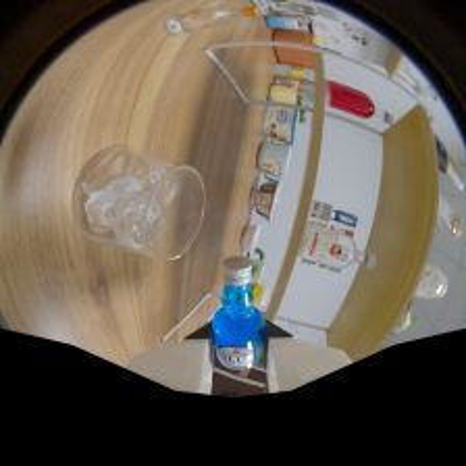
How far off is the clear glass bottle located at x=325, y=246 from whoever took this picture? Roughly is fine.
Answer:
about 17 cm
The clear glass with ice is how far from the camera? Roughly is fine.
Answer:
about 9 cm
